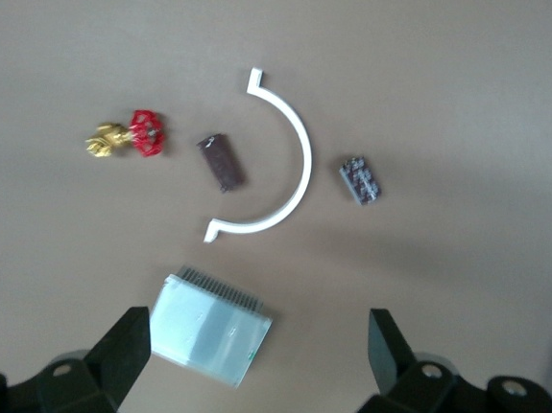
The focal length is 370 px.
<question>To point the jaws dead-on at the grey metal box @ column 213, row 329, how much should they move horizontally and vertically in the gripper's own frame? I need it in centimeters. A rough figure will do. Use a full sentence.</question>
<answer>The in-plane displacement from the gripper axis to the grey metal box @ column 213, row 329 amounts to 7 centimeters left and 12 centimeters down.</answer>
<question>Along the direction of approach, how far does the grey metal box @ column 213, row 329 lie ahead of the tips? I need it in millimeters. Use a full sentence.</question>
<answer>To be level with the grey metal box @ column 213, row 329, the gripper must still advance 256 millimeters.</answer>
